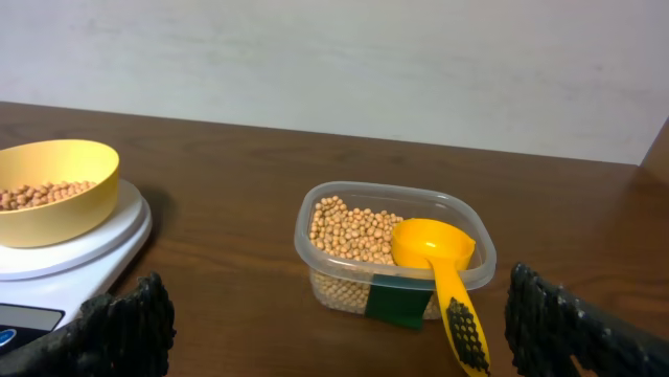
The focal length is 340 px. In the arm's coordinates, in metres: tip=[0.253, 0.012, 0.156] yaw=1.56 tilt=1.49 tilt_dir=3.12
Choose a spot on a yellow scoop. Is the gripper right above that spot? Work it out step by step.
Yellow scoop: at (421, 254)
Going straight down, the gripper lands: below the picture
Gap right in the picture ≈ 0.077 m
Gap up in the picture ≈ 0.137 m
Picture right, in the arm's axes = (cos(yaw), sin(yaw)) = (cos(1.56), sin(1.56)) = (0.011, 1.000)
Picture up, in the arm's axes = (-sin(yaw), cos(yaw)) = (-1.000, 0.011)
Move = gap right * picture right + gap up * picture up = 0.077 * (0.011, 1.000) + 0.137 * (-1.000, 0.011) = (-0.136, 0.079) m
Target = tip + move = (0.253, 0.012) + (-0.136, 0.079) = (0.117, 0.091) m
Distance to move = sqrt((-0.136)^2 + 0.079^2) = 0.157 m
Lined up (within 0.02 m)? 0.157 >= 0.02, so no
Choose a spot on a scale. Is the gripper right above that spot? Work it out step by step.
Scale: at (54, 275)
Going straight down, the gripper lands: below the picture
Gap right in the picture ≈ -0.213 m
Gap up in the picture ≈ 0.135 m
Picture right, in the arm's axes = (cos(yaw), sin(yaw)) = (cos(1.56), sin(1.56)) = (0.011, 1.000)
Picture up, in the arm's axes = (-sin(yaw), cos(yaw)) = (-1.000, 0.011)
Move = gap right * picture right + gap up * picture up = -0.213 * (0.011, 1.000) + 0.135 * (-1.000, 0.011) = (-0.137, -0.212) m
Target = tip + move = (0.253, 0.012) + (-0.137, -0.212) = (0.116, -0.200) m
Distance to move = sqrt((-0.137)^2 + (-0.212)^2) = 0.252 m
Lined up (within 0.02 m)? 0.252 >= 0.02, so no
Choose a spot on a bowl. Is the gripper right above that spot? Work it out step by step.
Bowl: at (54, 161)
Going straight down, the gripper lands: below the picture
Gap right in the picture ≈ -0.266 m
Gap up in the picture ≈ 0.231 m
Picture right, in the arm's axes = (cos(yaw), sin(yaw)) = (cos(1.56), sin(1.56)) = (0.011, 1.000)
Picture up, in the arm's axes = (-sin(yaw), cos(yaw)) = (-1.000, 0.011)
Move = gap right * picture right + gap up * picture up = -0.266 * (0.011, 1.000) + 0.231 * (-1.000, 0.011) = (-0.234, -0.263) m
Target = tip + move = (0.253, 0.012) + (-0.234, -0.263) = (0.019, -0.251) m
Distance to move = sqrt((-0.234)^2 + (-0.263)^2) = 0.352 m
Lined up (within 0.02 m)? 0.352 >= 0.02, so no
